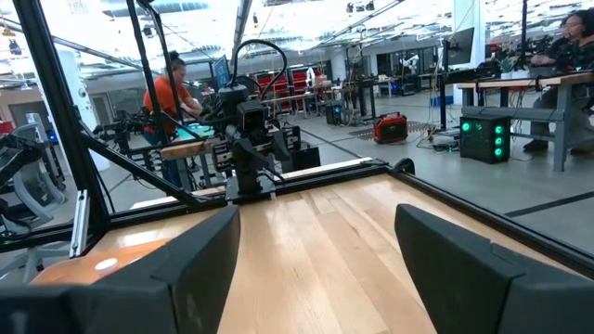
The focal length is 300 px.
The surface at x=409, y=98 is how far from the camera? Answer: The surface at x=409, y=98 sits about 17.7 feet away.
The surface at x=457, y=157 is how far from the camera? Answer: The surface at x=457, y=157 sits about 11.7 feet away.
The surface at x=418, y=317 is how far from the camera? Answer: The surface at x=418, y=317 sits about 1.1 feet away.
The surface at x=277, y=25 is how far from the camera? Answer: The surface at x=277, y=25 sits about 16.5 feet away.
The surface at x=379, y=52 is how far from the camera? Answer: The surface at x=379, y=52 sits about 17.5 feet away.
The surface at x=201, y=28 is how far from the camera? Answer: The surface at x=201, y=28 sits about 15.7 feet away.
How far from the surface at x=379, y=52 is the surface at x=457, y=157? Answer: Close to 8.7 feet.
